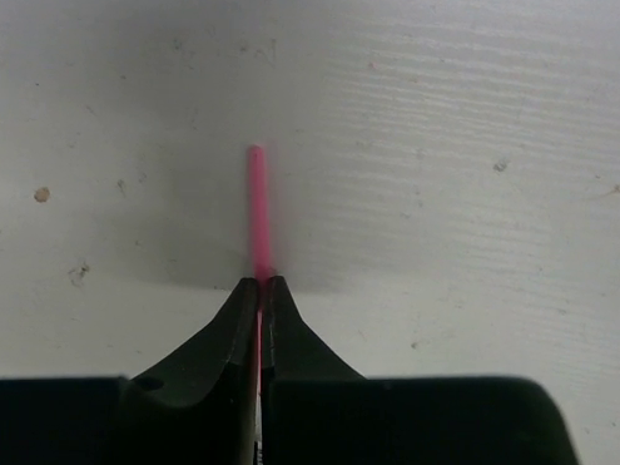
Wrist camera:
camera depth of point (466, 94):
4.9 inches
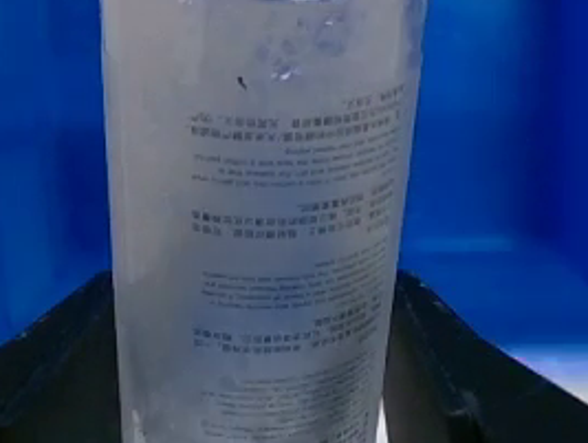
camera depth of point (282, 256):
4.2 inches
